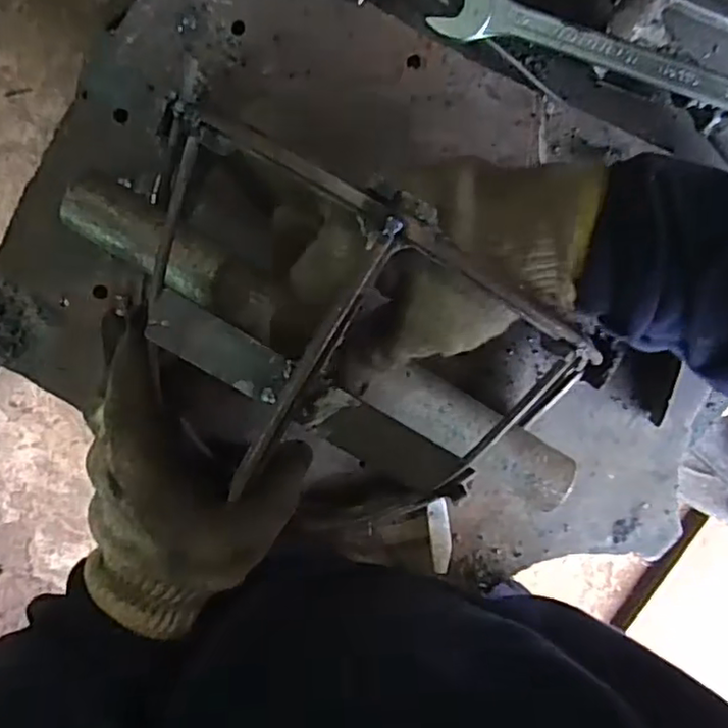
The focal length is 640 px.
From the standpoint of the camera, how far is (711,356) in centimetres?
26.2

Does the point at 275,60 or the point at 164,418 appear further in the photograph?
the point at 275,60

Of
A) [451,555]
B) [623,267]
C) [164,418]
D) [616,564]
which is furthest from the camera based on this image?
[616,564]

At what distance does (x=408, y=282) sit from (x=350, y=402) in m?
0.057

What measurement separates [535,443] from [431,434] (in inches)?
2.34

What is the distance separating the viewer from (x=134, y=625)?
1.073 ft

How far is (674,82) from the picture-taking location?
32.5cm

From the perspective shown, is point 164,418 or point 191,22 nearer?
point 164,418

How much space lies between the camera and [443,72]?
341 millimetres

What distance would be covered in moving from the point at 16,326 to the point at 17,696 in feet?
0.628

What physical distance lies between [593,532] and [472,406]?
0.127 meters

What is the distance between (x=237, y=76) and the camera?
0.346 m

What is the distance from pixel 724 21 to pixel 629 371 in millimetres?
202

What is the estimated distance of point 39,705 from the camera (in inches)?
12.72

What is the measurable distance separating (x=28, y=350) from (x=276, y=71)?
21.2 cm

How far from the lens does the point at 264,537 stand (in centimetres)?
32.3

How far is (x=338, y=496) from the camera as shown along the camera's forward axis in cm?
38.8

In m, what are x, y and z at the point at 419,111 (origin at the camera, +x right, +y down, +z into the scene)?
(0.031, -0.138, 0.344)

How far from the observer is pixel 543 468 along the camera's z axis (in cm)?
33.1

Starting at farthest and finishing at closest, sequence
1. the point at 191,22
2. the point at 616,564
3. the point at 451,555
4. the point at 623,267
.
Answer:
the point at 616,564
the point at 451,555
the point at 191,22
the point at 623,267

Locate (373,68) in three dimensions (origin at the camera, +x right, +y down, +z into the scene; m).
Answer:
(0.006, -0.161, 0.342)

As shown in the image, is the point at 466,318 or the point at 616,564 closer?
the point at 466,318

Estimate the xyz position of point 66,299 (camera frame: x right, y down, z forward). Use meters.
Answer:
(-0.169, -0.037, 0.370)
